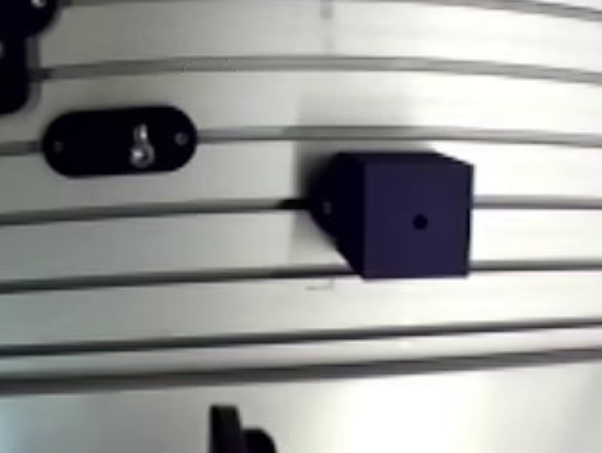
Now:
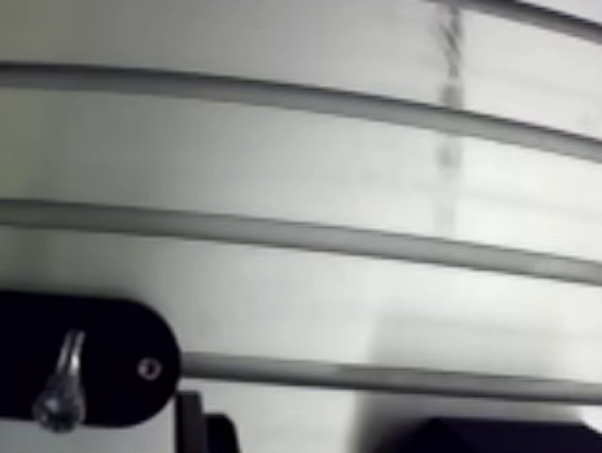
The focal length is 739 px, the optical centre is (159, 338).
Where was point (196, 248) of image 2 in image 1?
[197, 76]
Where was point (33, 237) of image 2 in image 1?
[111, 80]
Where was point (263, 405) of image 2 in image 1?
[244, 153]
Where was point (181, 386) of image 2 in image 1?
[198, 147]
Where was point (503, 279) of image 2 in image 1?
[368, 73]
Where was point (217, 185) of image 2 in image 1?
[203, 42]
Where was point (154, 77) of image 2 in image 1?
out of view
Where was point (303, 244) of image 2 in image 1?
[253, 67]
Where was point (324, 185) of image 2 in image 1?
[260, 35]
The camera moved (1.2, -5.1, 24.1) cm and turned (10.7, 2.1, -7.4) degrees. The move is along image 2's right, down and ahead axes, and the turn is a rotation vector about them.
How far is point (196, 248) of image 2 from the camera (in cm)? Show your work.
Match in image 1: (197, 76)
Lens distortion: too large to triangulate
Estimated depth ≈ 26.1 cm
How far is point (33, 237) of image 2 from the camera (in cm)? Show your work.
Match in image 1: (111, 80)
Lens distortion: too large to triangulate
Estimated depth ≈ 25.9 cm
